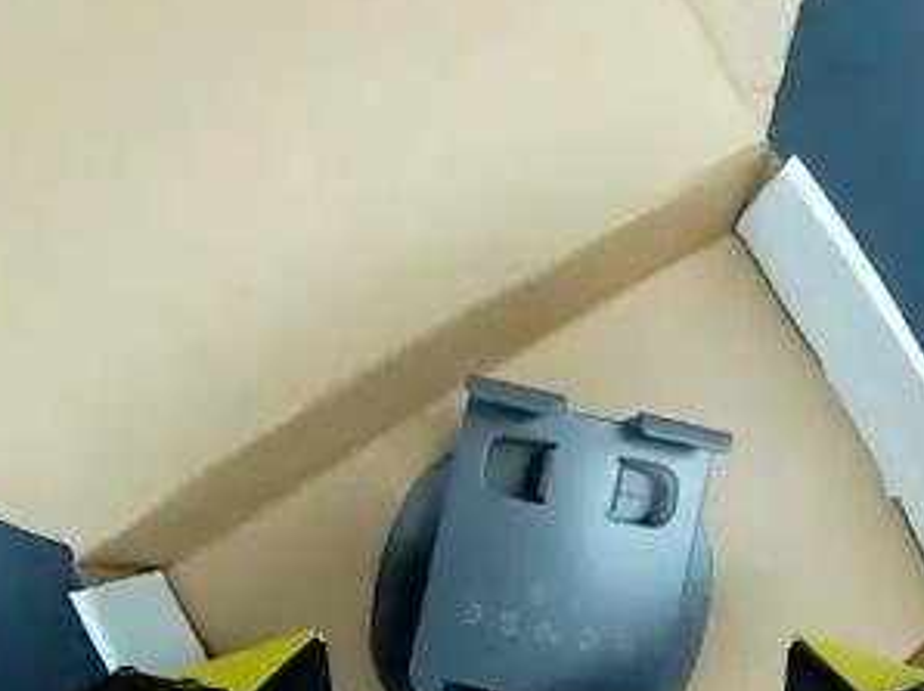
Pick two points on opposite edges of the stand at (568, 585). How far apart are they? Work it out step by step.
True size ≈ 8.1 cm
Edge pixels: (386, 545), (707, 616)
Size in the image = √((707 - 386)² + (616 - 545)²) = 329 px
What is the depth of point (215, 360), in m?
0.11
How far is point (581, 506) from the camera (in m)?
0.14
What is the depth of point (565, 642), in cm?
13.7
